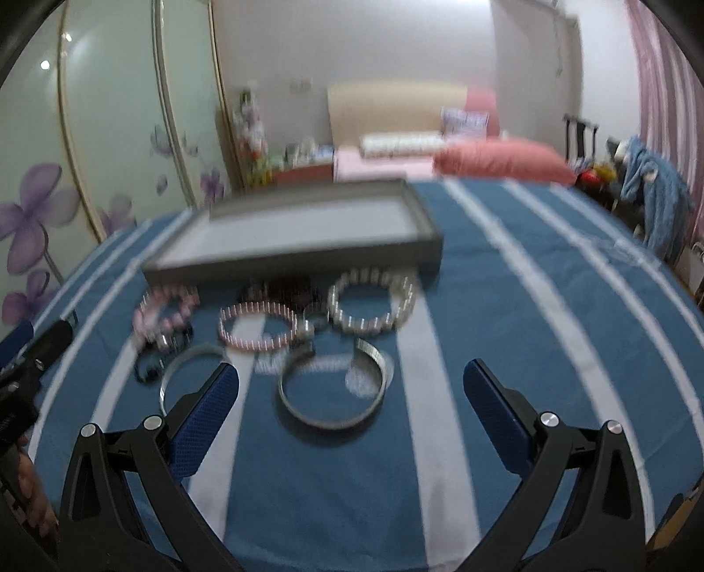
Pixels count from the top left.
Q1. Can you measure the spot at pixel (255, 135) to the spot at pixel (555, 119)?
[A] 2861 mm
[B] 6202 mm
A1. A

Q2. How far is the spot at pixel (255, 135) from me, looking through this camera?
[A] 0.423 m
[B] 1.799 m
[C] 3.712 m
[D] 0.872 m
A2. B

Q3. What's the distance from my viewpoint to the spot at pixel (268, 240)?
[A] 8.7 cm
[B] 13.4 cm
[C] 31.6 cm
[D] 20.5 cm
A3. C

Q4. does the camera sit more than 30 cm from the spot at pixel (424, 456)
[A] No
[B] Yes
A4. A

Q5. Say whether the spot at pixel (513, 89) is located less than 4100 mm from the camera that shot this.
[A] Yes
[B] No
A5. A

